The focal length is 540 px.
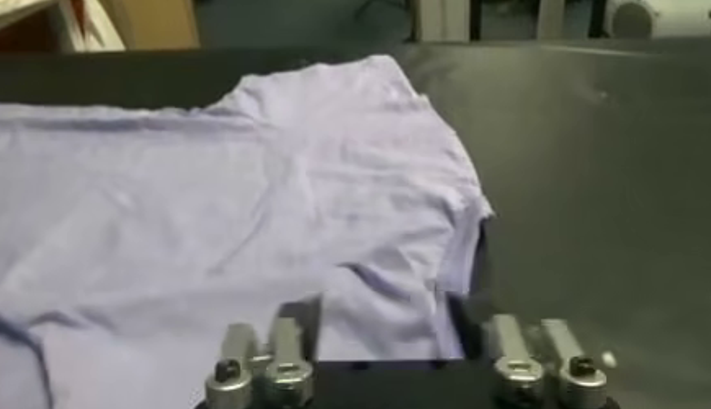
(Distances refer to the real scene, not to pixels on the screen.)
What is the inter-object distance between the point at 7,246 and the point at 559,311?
12.72 inches

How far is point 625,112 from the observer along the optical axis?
1.365 feet

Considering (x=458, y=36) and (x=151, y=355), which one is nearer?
(x=151, y=355)

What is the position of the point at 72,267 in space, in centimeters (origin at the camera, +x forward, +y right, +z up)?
(31.1, -16.3, -3.6)

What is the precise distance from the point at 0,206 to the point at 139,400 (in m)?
0.204

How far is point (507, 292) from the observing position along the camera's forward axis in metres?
0.275

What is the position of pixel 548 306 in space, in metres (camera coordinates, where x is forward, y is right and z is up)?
(0.265, 0.095, -0.050)

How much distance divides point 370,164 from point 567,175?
133 millimetres

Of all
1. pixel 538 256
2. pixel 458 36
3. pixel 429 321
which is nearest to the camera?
pixel 429 321

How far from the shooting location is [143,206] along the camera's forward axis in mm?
359

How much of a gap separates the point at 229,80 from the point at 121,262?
0.852 feet

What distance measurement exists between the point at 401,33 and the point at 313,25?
0.582 metres

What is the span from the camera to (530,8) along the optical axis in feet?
10.354

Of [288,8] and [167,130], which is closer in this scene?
[167,130]

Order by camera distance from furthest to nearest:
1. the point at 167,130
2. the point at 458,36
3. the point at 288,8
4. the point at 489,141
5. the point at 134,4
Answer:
the point at 288,8 → the point at 134,4 → the point at 458,36 → the point at 167,130 → the point at 489,141

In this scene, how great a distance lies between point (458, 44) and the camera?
55.2 centimetres

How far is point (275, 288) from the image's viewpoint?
28.1 centimetres

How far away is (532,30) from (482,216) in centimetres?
284.7

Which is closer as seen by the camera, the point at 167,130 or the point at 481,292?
the point at 481,292

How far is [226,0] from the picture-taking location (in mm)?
3784

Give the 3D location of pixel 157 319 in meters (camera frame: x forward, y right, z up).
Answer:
(0.278, -0.101, -0.059)

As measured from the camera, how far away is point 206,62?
0.566 m

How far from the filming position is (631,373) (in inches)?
9.10
